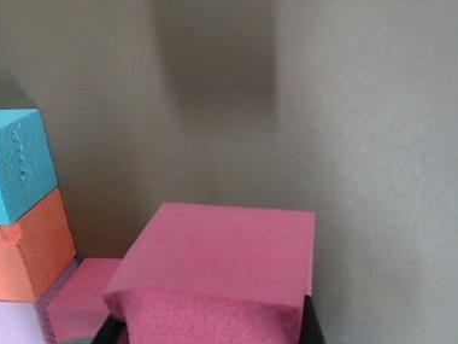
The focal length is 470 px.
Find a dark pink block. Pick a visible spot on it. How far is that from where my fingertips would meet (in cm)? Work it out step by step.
Where the fingertips would meet: pixel (216, 334), depth: about 16.4 cm
Dark pink block: pixel (209, 290), depth: about 12.9 cm
Forward = object depth - fingertip depth = 12.9 - 16.4 = -3.5 cm
Right of the fingertips: about 0.0 cm
Down from the fingertips: about -2.6 cm
Distance = sqrt(forward^2 + right^2 + down^2) = sqrt((-3.5)^2 + 0.0^2 + (-2.6)^2) = 4.4 cm
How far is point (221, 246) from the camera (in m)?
0.150
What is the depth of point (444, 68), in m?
0.269
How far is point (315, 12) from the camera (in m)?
0.269
